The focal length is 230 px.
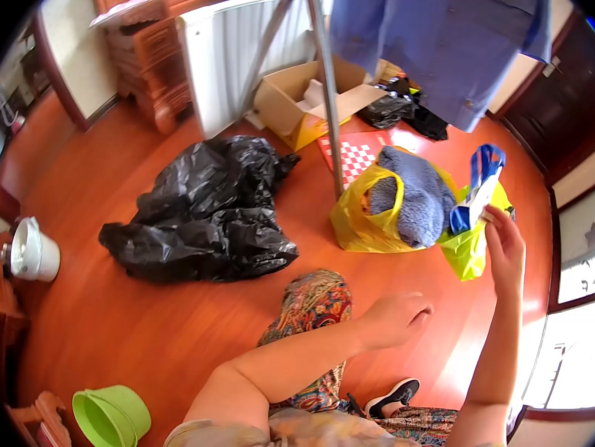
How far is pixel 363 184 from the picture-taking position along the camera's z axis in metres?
0.572

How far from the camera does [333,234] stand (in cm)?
82.7

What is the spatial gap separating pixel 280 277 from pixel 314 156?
0.514 metres

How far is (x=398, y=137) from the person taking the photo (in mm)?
1082

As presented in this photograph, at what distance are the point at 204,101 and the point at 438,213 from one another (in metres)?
0.843

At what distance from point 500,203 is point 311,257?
757mm

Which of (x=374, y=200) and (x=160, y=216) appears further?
(x=160, y=216)

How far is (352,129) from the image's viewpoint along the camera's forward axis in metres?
1.048

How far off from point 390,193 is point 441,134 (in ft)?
3.401

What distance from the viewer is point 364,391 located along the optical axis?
628mm

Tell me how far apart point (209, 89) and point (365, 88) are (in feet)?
2.083

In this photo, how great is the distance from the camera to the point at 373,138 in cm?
105.7

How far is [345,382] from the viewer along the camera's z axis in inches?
25.24

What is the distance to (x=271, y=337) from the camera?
1.067 ft

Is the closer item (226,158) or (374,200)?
(374,200)

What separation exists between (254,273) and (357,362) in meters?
0.465

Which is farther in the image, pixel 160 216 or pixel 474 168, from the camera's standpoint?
pixel 160 216

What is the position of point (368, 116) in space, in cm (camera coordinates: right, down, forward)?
(35.6, -55.2, 104.5)

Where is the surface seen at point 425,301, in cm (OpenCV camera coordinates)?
(17.5, 10.7, 26.7)

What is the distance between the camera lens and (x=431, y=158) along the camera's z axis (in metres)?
1.099

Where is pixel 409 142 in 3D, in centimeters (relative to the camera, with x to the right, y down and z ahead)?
(59.5, -44.4, 107.0)
